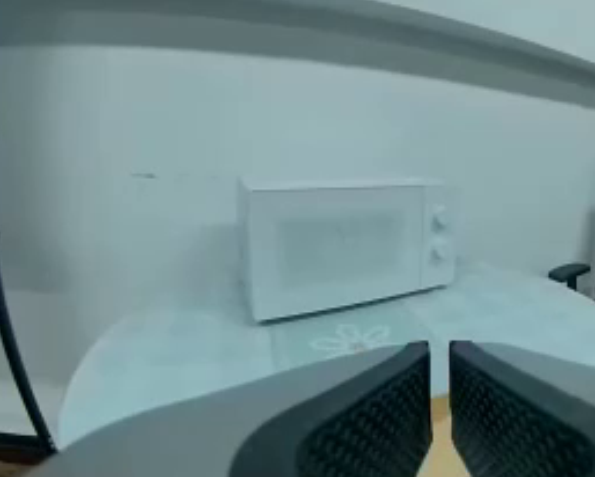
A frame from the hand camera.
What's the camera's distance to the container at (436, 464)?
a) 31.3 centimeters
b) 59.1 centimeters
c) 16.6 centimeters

a

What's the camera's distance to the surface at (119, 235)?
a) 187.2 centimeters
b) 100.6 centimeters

b

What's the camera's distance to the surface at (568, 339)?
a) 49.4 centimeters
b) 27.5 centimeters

a

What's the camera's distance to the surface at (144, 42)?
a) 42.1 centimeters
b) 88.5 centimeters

b

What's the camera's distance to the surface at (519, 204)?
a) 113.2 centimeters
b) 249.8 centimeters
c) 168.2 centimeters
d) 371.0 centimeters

a

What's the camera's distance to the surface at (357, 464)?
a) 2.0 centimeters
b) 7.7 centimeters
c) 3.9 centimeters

b

